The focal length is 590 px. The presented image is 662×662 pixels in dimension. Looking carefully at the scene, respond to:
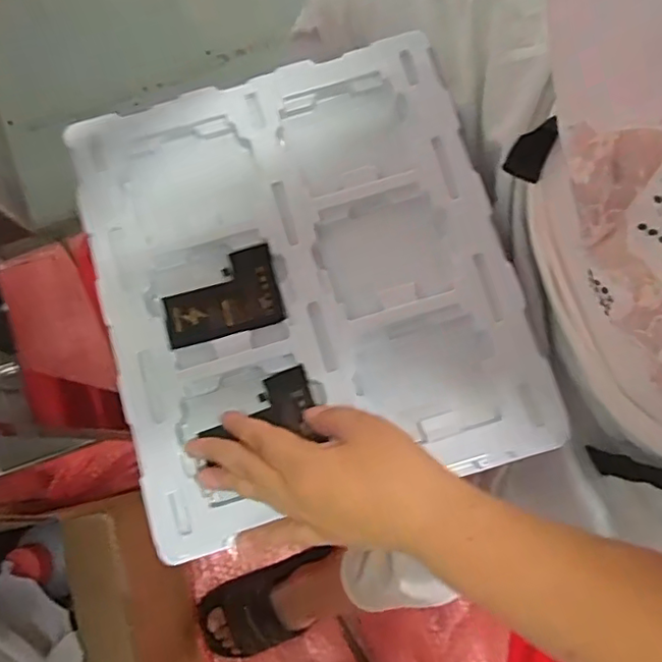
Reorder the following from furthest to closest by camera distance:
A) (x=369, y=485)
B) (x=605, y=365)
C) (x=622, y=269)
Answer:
(x=605, y=365)
(x=369, y=485)
(x=622, y=269)

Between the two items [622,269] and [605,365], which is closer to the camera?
[622,269]

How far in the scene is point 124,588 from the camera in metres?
0.50

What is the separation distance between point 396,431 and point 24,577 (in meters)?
0.51

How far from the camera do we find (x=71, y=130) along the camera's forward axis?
0.43m

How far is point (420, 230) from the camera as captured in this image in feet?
1.38

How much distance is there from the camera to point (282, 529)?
365 millimetres

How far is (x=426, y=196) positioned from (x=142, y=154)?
210 mm

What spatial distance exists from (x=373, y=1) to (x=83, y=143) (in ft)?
0.86

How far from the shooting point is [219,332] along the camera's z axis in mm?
410

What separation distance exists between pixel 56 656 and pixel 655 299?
0.64 m

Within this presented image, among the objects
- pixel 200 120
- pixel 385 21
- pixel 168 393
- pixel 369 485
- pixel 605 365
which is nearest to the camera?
pixel 369 485

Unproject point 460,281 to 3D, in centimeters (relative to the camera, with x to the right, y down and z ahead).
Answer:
(9.0, -3.4, 40.8)

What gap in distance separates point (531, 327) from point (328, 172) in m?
0.18

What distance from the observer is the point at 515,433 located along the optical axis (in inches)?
15.28

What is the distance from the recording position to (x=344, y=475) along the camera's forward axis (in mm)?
317

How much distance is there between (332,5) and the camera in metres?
0.52

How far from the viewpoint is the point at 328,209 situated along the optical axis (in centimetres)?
42.0

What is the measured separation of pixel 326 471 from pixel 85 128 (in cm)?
30.0

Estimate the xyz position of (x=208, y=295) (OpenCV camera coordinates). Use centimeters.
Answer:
(-8.6, -2.5, 41.6)

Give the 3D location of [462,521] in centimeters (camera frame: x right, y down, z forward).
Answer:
(6.5, 9.4, 29.1)

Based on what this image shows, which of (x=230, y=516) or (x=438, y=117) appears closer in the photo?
(x=230, y=516)

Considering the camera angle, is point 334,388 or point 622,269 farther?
point 334,388
